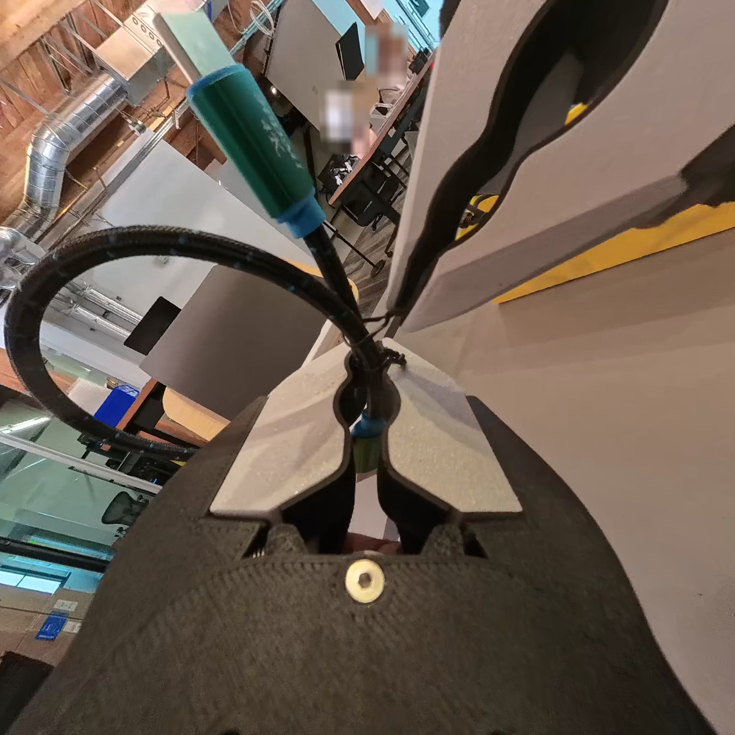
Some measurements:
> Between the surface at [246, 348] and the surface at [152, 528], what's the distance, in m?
~0.488 meters
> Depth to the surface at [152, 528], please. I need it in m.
~0.060 meters
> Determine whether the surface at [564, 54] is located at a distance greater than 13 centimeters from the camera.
No
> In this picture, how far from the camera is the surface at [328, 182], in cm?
~283.5 centimeters
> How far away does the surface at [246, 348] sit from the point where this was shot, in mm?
~517 millimeters
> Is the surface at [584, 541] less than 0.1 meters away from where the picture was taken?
Yes
